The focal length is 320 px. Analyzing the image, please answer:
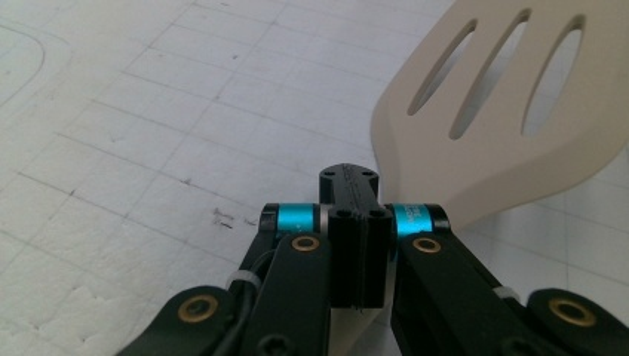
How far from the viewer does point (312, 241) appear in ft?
0.216

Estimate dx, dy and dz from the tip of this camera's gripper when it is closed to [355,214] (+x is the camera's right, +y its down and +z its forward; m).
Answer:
(-0.001, 0.001, -0.043)

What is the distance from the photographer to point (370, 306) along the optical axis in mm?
75

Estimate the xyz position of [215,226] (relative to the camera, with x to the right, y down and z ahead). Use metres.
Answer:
(-0.033, 0.016, 0.108)

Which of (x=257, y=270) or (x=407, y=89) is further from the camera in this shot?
(x=407, y=89)

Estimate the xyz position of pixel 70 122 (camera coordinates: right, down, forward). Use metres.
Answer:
(-0.100, -0.023, 0.130)

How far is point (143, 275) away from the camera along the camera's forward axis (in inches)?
3.91

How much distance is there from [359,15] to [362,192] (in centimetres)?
12.8

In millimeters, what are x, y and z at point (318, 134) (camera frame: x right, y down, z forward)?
(1, -17, 129)

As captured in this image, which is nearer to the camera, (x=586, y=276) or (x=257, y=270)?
(x=257, y=270)

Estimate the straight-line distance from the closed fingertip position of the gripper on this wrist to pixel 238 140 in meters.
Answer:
0.048

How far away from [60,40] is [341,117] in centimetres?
14.4

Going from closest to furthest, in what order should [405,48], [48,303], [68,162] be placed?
[48,303] → [68,162] → [405,48]

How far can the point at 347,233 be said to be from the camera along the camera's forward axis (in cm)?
7.0

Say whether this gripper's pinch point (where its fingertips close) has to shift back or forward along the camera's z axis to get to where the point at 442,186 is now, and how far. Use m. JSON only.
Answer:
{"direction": "back", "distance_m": 0.018}

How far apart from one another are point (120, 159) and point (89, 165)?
11mm

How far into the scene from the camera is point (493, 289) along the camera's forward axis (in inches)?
2.29

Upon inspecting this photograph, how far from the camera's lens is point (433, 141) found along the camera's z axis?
0.336ft

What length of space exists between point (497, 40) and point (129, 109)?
0.478 feet

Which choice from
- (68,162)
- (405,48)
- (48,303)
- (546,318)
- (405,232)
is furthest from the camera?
(405,48)

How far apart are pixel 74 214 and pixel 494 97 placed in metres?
0.148

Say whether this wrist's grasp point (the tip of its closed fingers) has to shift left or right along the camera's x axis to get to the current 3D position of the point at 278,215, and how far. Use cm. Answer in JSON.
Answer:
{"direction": "left", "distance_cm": 1.8}

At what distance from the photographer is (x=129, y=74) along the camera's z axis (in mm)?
145

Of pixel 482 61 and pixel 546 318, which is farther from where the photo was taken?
pixel 482 61

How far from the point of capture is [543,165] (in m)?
0.094

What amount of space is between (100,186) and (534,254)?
0.497 ft

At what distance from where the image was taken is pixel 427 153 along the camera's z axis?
0.334ft
